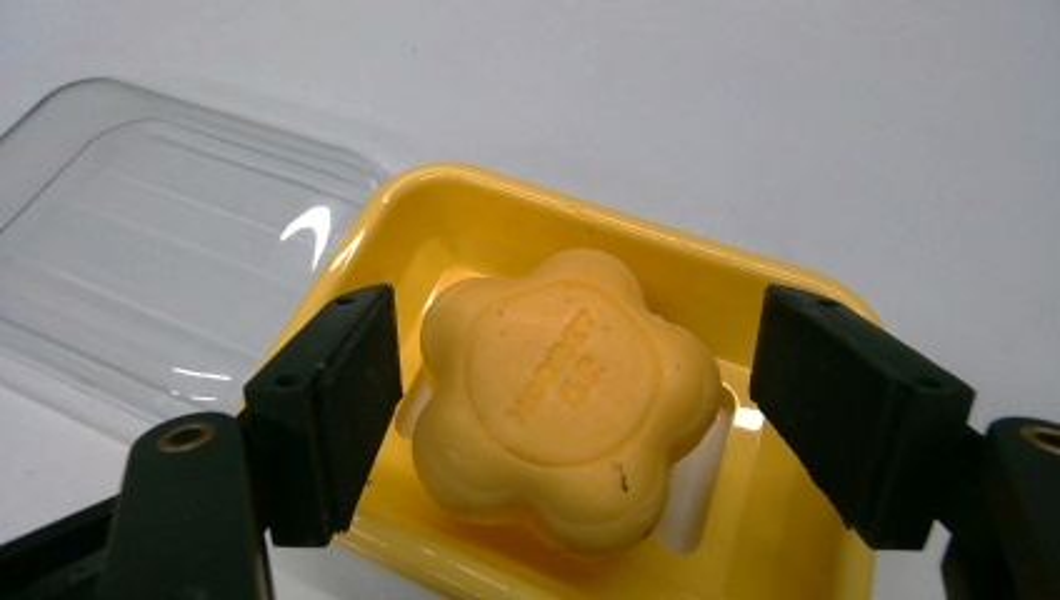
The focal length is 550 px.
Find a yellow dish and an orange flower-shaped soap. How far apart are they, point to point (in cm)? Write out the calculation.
Yellow dish: at (651, 251), depth ≈ 13.3 cm
Orange flower-shaped soap: at (568, 396), depth ≈ 10.4 cm
Offset across the image ≈ 3.8 cm
Depth offset = 13.3 - 10.4 = 2.9 cm
Distance = √(offset across the image² + depth offset²) = √(3.8² + 2.9²) = 4.8 cm
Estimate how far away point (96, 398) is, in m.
0.155
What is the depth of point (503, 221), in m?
0.146
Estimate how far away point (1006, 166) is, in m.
0.185
